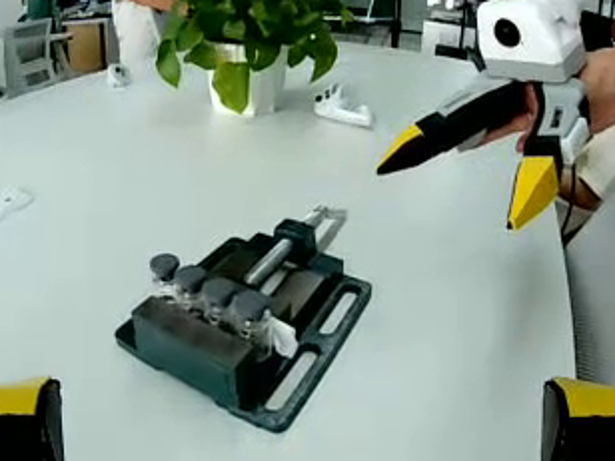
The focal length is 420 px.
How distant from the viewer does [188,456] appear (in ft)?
0.66

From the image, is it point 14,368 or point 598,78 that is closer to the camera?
point 14,368

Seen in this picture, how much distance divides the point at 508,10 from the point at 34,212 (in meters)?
0.50

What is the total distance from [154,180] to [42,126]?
38.3cm

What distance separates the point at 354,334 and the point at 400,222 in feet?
0.57

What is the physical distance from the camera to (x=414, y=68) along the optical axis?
126.9cm

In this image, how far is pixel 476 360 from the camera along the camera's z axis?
10.69 inches

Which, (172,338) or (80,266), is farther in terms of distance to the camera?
(80,266)

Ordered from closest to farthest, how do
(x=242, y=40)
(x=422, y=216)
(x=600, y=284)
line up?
(x=600, y=284)
(x=422, y=216)
(x=242, y=40)

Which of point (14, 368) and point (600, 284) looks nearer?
point (14, 368)

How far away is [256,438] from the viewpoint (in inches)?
8.50

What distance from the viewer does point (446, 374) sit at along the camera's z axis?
0.26 meters

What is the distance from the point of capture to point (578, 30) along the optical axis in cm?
23.5

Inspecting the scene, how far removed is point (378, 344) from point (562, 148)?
0.594 ft

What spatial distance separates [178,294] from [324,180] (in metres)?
0.30

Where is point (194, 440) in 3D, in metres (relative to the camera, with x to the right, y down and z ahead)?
(-0.062, 0.120, 0.210)

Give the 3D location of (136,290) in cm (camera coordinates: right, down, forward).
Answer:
(-13.7, 5.0, 31.5)

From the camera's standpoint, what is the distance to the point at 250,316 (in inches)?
8.68

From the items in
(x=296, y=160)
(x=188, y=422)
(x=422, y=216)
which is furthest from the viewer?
(x=296, y=160)

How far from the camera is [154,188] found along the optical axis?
46.4cm

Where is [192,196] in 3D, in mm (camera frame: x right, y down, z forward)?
(-128, -37, 455)

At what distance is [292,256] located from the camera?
0.32 meters

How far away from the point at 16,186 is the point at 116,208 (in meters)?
0.18
